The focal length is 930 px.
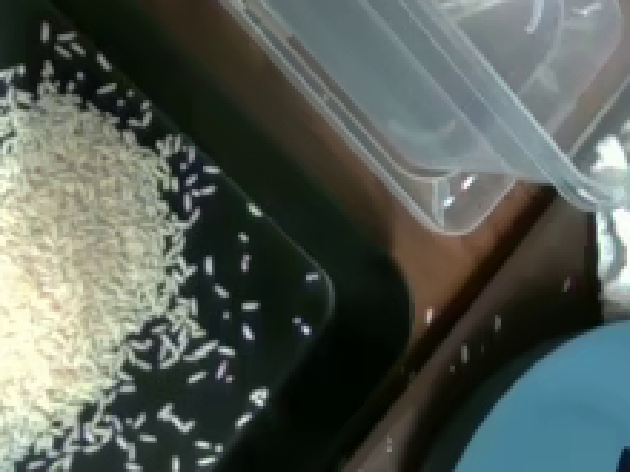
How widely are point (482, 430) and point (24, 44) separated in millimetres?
221

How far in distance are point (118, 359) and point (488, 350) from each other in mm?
160

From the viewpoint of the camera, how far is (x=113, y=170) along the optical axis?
1.062 feet

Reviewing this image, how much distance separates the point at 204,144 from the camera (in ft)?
1.115

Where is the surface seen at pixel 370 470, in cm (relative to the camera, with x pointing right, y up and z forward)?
(2.1, -9.2, 38.1)

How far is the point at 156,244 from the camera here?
0.333 m

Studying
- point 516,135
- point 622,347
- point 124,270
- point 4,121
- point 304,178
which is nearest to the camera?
point 516,135

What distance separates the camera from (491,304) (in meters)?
0.404

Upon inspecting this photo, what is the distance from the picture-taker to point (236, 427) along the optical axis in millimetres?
352

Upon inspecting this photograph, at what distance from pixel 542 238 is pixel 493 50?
0.084m

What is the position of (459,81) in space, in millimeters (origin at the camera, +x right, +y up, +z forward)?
(42, 46, 277)

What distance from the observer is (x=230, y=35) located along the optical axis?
344mm

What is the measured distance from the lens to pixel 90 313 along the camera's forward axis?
0.323m

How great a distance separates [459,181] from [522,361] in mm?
76

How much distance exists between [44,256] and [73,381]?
4.5 cm

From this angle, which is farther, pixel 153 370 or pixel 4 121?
pixel 153 370

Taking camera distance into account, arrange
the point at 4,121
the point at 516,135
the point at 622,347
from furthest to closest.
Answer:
the point at 622,347 → the point at 4,121 → the point at 516,135

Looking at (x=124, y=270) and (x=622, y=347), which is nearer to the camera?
(x=124, y=270)

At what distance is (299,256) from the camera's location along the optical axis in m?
0.362

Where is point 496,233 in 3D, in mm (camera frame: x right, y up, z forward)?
(76, 2, 407)

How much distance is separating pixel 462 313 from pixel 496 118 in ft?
0.442

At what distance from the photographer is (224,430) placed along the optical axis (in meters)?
0.350
